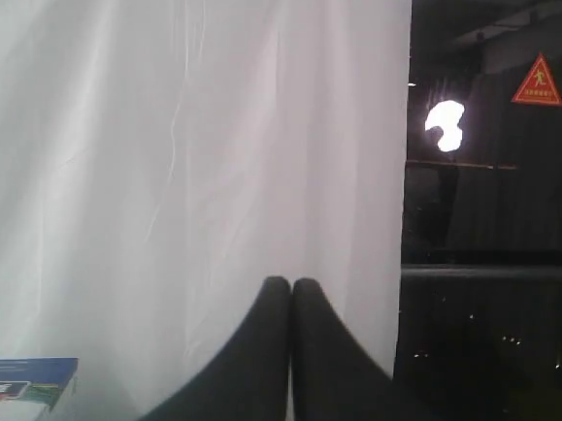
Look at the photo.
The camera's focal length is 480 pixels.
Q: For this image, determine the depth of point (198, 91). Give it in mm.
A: 793
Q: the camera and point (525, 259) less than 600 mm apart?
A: no
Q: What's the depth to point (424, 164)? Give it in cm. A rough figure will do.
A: 131
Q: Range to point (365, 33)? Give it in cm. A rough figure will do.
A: 83
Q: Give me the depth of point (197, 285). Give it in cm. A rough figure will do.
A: 84
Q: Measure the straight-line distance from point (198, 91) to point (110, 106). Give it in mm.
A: 142
